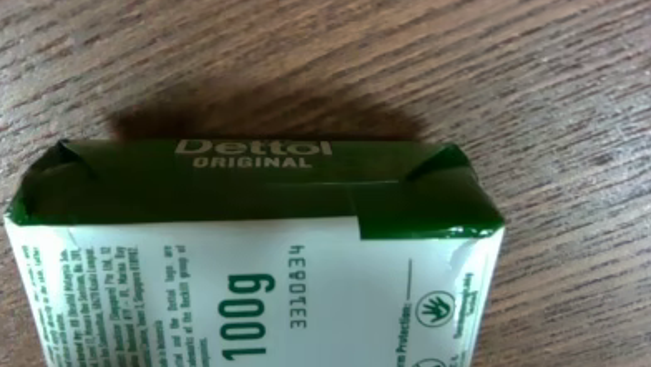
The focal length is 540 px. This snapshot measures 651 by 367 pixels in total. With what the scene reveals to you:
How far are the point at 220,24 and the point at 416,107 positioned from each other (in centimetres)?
3.1

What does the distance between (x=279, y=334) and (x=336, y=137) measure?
3.2 centimetres

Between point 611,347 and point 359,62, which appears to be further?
point 611,347

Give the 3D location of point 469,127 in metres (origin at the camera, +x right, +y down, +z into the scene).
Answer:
(0.021, -0.009, 0.083)

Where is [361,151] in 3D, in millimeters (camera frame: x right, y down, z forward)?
(4, -4, 71)

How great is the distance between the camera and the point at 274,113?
0.261 ft

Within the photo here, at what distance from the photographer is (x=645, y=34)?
79mm

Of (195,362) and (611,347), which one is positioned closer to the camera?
(195,362)

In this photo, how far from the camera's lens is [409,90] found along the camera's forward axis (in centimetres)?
8.0

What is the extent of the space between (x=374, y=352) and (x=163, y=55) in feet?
0.160

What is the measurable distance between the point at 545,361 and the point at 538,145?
0.139 feet

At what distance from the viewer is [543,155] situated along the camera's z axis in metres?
0.086

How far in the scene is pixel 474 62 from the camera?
79 millimetres

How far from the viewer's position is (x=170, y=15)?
0.073 m

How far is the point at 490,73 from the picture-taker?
8.0 cm

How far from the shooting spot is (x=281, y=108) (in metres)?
0.079

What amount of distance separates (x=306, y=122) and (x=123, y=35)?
2.9 cm

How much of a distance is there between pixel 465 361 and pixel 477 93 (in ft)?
0.123

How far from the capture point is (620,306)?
9.9 centimetres

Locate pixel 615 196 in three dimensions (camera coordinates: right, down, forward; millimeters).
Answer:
(45, 2, 90)

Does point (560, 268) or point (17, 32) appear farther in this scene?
point (560, 268)
